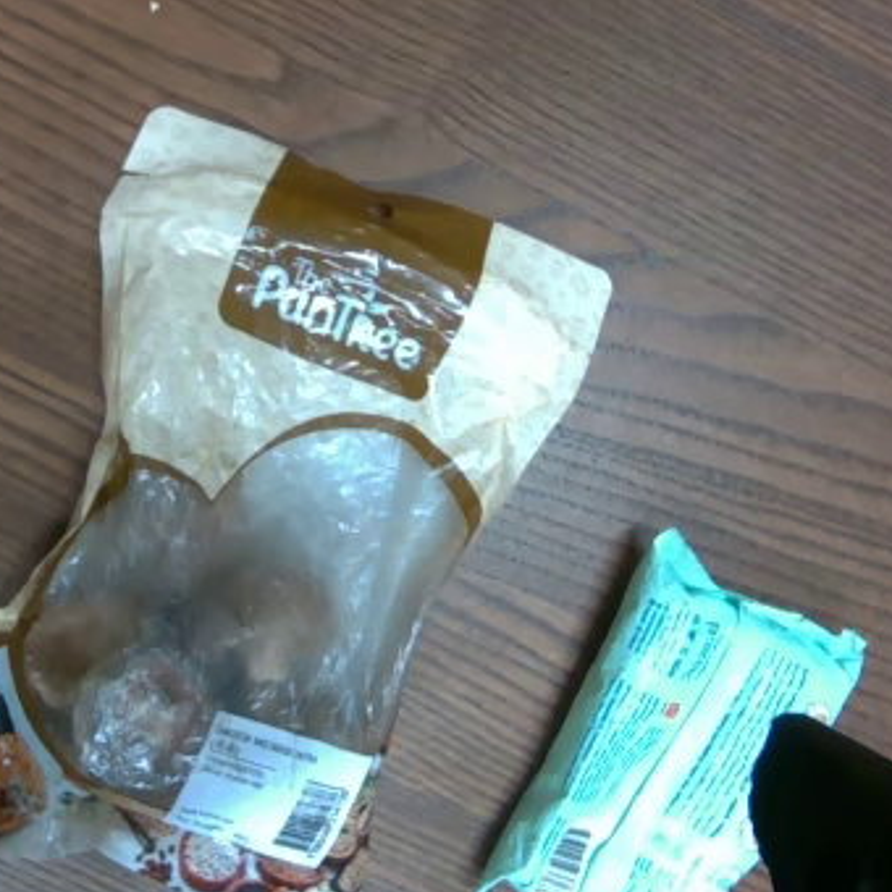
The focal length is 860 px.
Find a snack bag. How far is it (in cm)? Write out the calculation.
Position in the image: (352, 331)
Opposite edges: (138, 870), (378, 195)
Size in the image = sqrt((378 - 138)**2 + (870 - 195)**2) = 716 px
Physical size ~ 20.8 cm
Distance from the camera = focal length * physical size / size in the image = 860 * 20.8 / 716 = 25.0 cm
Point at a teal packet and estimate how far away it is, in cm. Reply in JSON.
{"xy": [628, 846], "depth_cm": 26.3}
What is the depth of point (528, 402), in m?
0.267
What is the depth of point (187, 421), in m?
0.238
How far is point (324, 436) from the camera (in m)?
0.251
